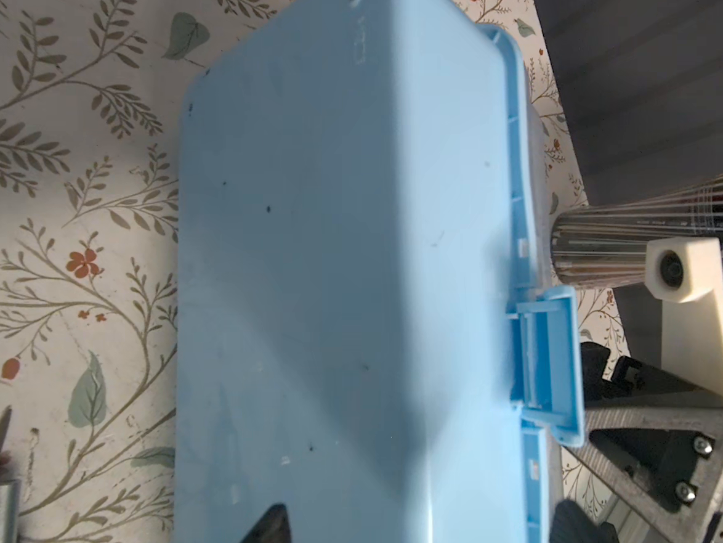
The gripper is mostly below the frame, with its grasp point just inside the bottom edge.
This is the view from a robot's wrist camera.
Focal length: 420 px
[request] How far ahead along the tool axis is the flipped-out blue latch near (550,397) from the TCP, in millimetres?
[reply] Roughly 53 millimetres.
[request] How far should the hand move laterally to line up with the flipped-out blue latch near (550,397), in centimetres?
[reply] Just about 4.7 centimetres to the right.
